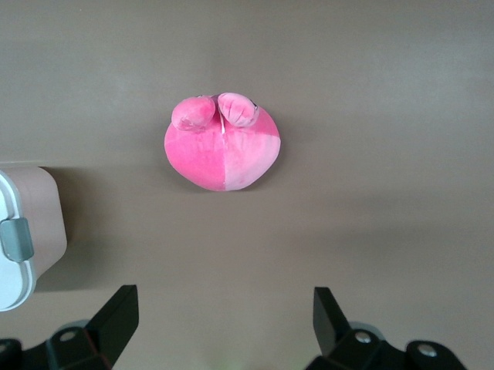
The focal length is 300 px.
Q: Cropping steadily from the right border, which object starts losing pixels first: the clip or the toy?
A: the toy
Q: If you number the objects in this photo along a horizontal line so that the toy gets a smaller number than the clip, do you start counting from the left or right?
A: right
Q: With y measured upward from the image's bottom edge, is the y of the clip less than the y of the toy?
A: yes
